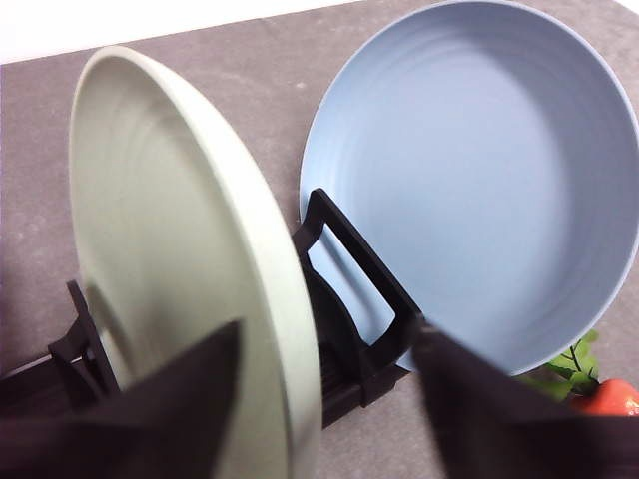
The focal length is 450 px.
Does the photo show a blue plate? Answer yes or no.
Yes
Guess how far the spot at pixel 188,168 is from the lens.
0.155 m
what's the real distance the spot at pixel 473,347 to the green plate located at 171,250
0.166 m
